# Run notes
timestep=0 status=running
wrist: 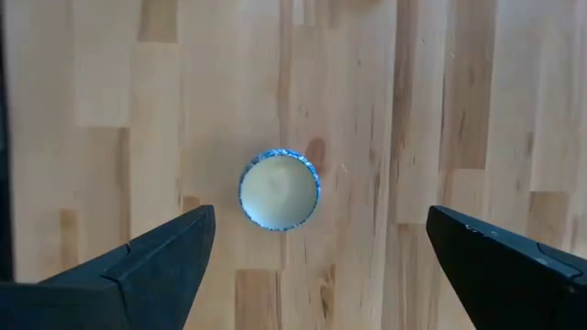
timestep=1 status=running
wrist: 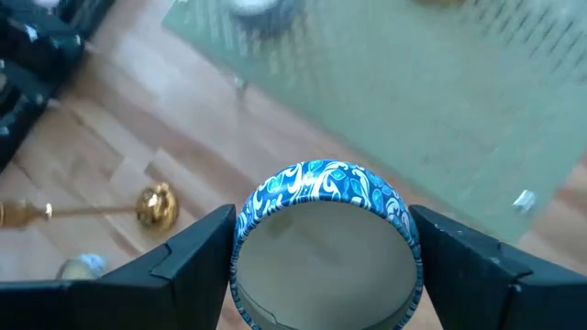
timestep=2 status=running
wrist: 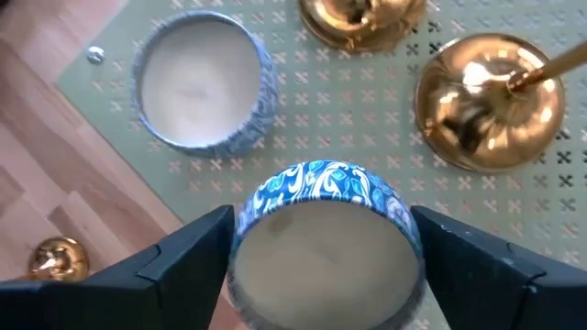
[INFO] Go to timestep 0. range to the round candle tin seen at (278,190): 9.0 inches.
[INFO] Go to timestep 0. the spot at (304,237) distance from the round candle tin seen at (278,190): 2.3 inches.
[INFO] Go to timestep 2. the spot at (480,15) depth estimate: 5.8 inches.
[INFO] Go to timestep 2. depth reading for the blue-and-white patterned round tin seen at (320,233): 3.6 inches.
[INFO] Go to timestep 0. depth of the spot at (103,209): 9.9 inches.
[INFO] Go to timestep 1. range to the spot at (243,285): 4.0 inches.
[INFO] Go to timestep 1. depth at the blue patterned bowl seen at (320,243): 3.9 inches.
